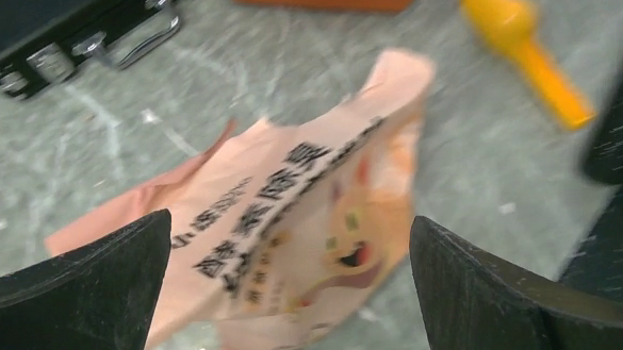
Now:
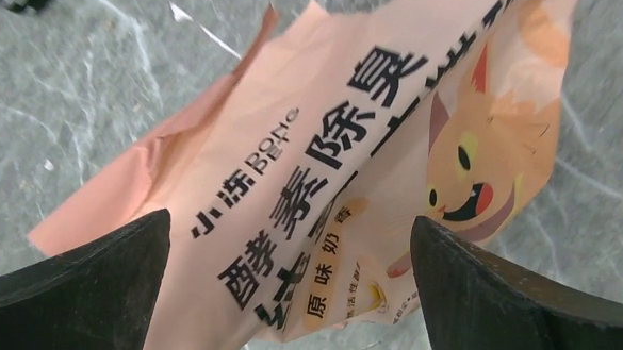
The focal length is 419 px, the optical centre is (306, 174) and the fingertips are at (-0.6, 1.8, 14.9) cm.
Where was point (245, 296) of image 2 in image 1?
[215, 272]
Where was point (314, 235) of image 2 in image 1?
[260, 242]
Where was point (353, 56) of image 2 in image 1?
[288, 147]
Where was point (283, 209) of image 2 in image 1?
[240, 226]
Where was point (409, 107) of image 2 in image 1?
[320, 174]
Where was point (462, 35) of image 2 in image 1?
[351, 140]
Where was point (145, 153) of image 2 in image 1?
[139, 195]
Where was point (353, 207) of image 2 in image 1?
[282, 238]
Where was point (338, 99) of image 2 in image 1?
[278, 168]
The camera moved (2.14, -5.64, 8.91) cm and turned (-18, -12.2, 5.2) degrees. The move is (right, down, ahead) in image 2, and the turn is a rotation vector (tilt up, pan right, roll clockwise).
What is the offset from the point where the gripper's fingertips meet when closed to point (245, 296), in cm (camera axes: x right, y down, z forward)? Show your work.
Same point in image 1: (215, 272)
Lens distortion: small
With the camera's turn undone = (215, 272) rotated by (18, 12.2, -5.2) degrees = (310, 141)
Parallax in y = 141 - 296 = -155 px
Pixels from centre = 141 - 174 = -33 px
Depth = (focal length * move down - pixels from centre * move ahead) / parallax = (419 * (-5.64) - (-33) * 8.91) / (-155) = (-2363.16 - (-294.03)) / (-155) = -2069.13 / (-155) = 13.3 cm
Right of the camera = (x - centre x) * depth / focal length = (245 - 306) * 13.3 / 419 = -1.9 cm
Down from the camera = (y - centre y) * depth / focal length = (296 - 174) * 13.3 / 419 = 3.9 cm
From the fingertips = (right, down, depth) - fingertips = (-1.9, 3.9, 13.3) - (-0.6, 1.8, 14.9) = (-1.3, 2.1, -1.6) cm
Between the fingers? maybe
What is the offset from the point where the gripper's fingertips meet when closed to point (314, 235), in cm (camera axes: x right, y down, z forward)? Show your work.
Same point in image 1: (260, 242)
Lens distortion: small
With the camera's turn undone = (260, 242) rotated by (18, 12.2, -5.2) degrees = (350, 109)
Parallax in y = 109 - 235 = -126 px
Pixels from centre = 109 - 174 = -65 px
Depth = (focal length * move down - pixels from centre * move ahead) / parallax = (419 * (-5.64) - (-65) * 8.91) / (-126) = (-2363.16 - (-579.15)) / (-126) = -1784.01 / (-126) = 14.2 cm
Right of the camera = (x - centre x) * depth / focal length = (314 - 306) * 14.2 / 419 = 0.3 cm
Down from the camera = (y - centre y) * depth / focal length = (235 - 174) * 14.2 / 419 = 2.1 cm
From the fingertips = (right, down, depth) - fingertips = (0.3, 2.1, 14.2) - (-0.6, 1.8, 14.9) = (0.9, 0.3, -0.7) cm
Between the fingers? yes
